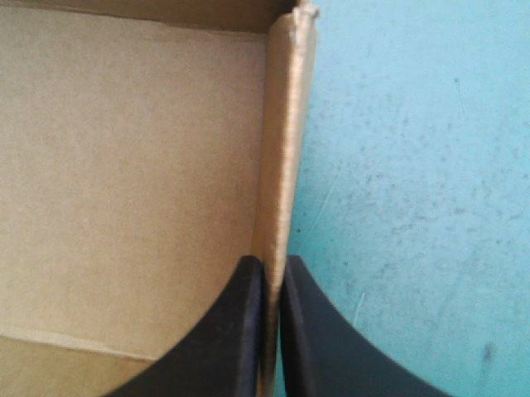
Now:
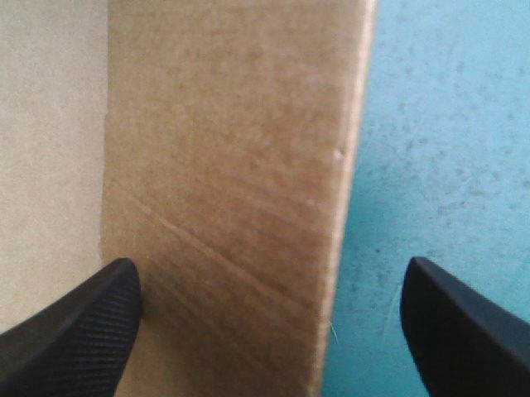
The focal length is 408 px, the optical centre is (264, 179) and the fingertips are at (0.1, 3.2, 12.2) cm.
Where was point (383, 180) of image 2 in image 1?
[349, 206]
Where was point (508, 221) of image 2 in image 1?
[446, 240]
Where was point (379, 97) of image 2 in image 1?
[346, 141]
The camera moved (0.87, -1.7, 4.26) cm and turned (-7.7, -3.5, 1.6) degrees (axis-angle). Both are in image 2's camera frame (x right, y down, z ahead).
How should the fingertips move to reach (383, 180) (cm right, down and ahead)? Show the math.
Match in image 1: (349, 206)
Lens distortion: small
Without the rotation = (349, 206) rotated by (7.7, 3.5, -1.6) degrees = (375, 148)
Shift in y = 148 - 180 = -32 px
Pixels from centre = 148 - 179 = -31 px
Depth = (focal length · move down - pixels from centre · move ahead) / shift = (408 · (-1.7) - (-31) · 4.26) / (-32) = (-693.6 - (-132.06)) / (-32) = -561.54 / (-32) = 17.5 cm
Right of the camera = (x - centre x) · depth / focal length = (383 - 264) · 17.5 / 408 = 5.1 cm
Down from the camera = (y - centre y) · depth / focal length = (180 - 179) · 17.5 / 408 = 0.0 cm
Offset = (right, down, depth) - fingertips = (5.1, 0.0, 17.5) - (0.1, 3.2, 12.2) = (5.0, -3.2, 5.3) cm
Between the fingers? no
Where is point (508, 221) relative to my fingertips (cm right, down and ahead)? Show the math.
Match in image 1: (446, 240)
Lens distortion: small
Without the rotation = (446, 240) rotated by (7.7, 3.5, -1.6) degrees = (476, 180)
Shift in y = 180 - 221 = -41 px
Pixels from centre = 180 - 179 = 1 px
Depth = (focal length · move down - pixels from centre · move ahead) / shift = (408 · (-1.7) - 1 · 4.26) / (-41) = (-693.6 - 4.26) / (-41) = -697.86 / (-41) = 17.0 cm
Right of the camera = (x - centre x) · depth / focal length = (508 - 264) · 17.0 / 408 = 10.2 cm
Down from the camera = (y - centre y) · depth / focal length = (221 - 179) · 17.0 / 408 = 1.8 cm
Offset = (right, down, depth) - fingertips = (10.2, 1.8, 17.0) - (0.1, 3.2, 12.2) = (10.1, -1.4, 4.8) cm
Between the fingers? no
